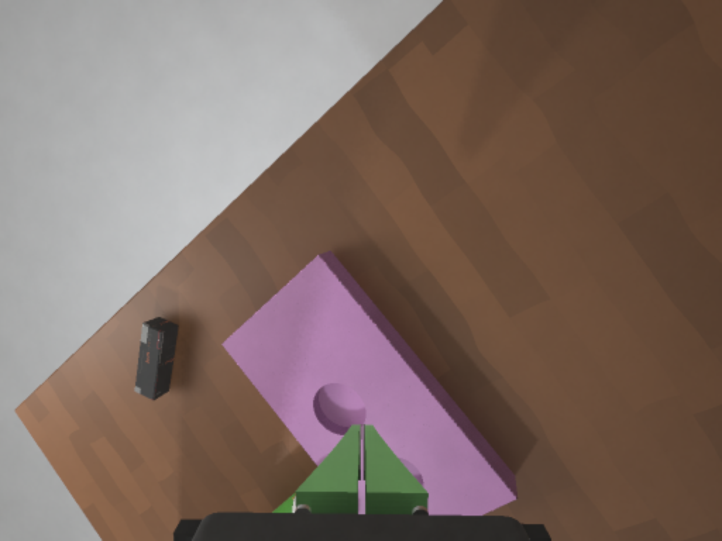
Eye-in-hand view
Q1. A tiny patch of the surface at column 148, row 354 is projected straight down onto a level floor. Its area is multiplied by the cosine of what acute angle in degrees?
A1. 0

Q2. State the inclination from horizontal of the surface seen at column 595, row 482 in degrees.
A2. 0

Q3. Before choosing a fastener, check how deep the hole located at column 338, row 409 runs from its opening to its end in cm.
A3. 1

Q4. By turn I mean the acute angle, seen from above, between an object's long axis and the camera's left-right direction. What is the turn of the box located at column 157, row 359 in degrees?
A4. 74

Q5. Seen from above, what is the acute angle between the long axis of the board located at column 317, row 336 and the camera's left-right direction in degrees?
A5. 48

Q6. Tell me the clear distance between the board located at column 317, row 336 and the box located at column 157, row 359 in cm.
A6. 5

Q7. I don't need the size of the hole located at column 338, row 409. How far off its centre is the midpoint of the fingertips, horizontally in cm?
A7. 4

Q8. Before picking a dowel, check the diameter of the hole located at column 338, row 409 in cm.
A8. 4

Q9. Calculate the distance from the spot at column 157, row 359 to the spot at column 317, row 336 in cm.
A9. 14

